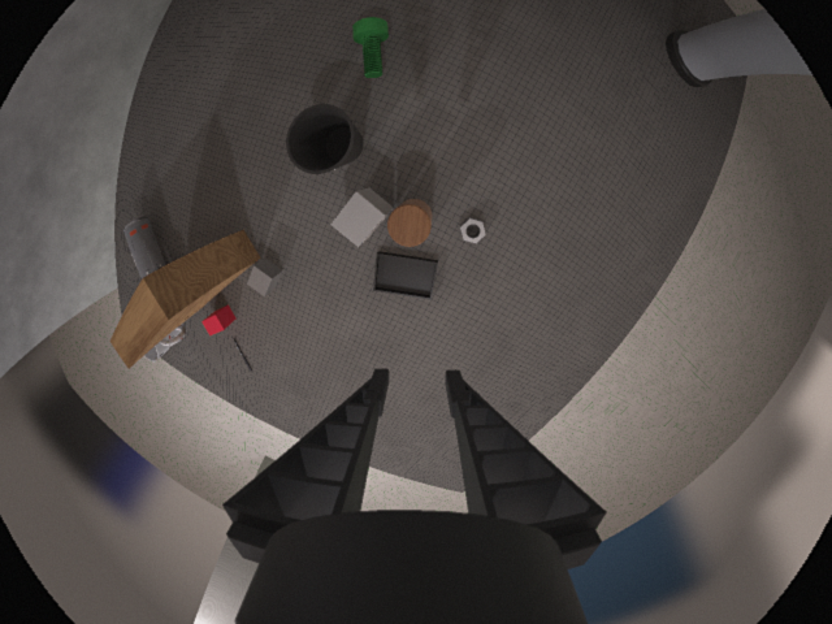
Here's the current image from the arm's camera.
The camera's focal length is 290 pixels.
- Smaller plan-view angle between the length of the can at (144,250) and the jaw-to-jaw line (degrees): 74°
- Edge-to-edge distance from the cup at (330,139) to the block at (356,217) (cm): 3cm
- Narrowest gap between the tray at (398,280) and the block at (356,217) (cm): 2cm
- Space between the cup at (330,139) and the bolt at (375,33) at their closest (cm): 5cm
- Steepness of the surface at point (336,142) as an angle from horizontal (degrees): 0°
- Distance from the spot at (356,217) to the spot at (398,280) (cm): 11cm
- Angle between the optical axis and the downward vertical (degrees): 28°
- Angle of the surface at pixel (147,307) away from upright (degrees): 90°
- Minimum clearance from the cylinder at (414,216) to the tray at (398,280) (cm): 3cm
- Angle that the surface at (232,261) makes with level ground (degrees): 90°
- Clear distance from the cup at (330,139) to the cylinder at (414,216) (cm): 7cm
